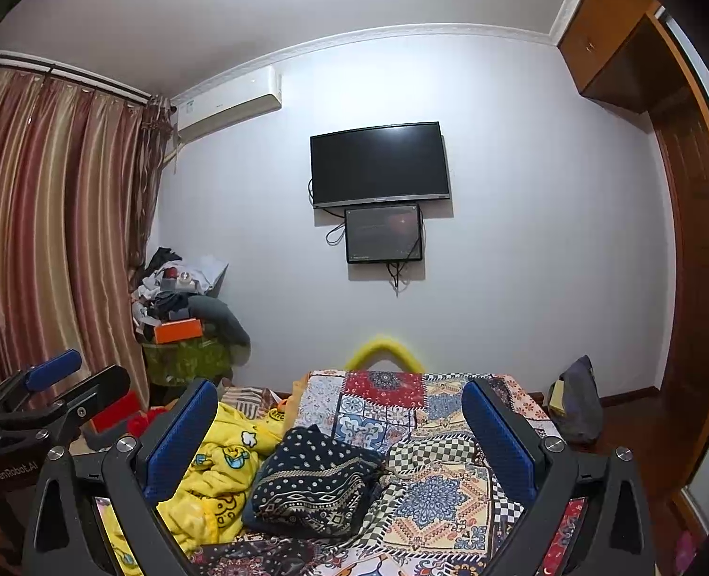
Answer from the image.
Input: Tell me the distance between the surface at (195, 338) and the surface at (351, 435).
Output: About 112.6 cm.
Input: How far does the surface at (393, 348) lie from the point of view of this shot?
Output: It's 149.6 cm away.
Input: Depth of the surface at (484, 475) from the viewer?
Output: 43.0 cm or so.
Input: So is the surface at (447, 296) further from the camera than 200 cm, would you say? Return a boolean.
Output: False
